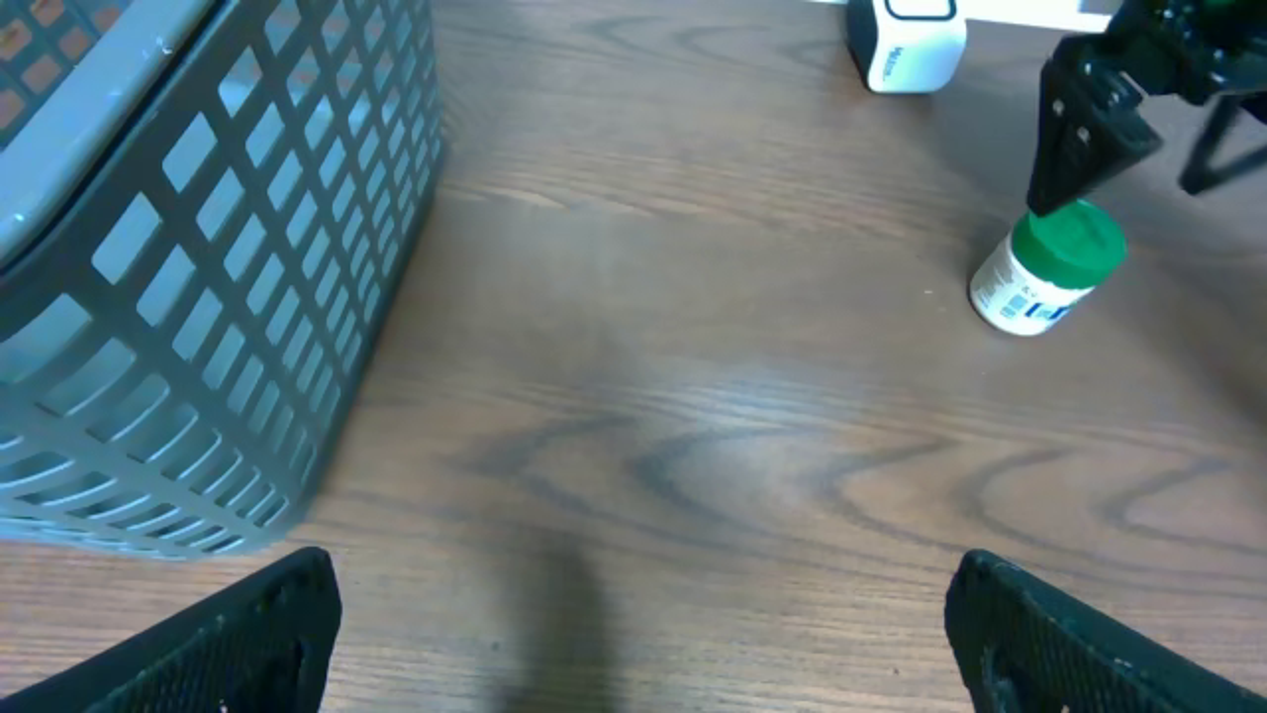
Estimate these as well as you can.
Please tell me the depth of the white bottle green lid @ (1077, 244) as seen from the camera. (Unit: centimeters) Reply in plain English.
Around 42.4 centimeters.
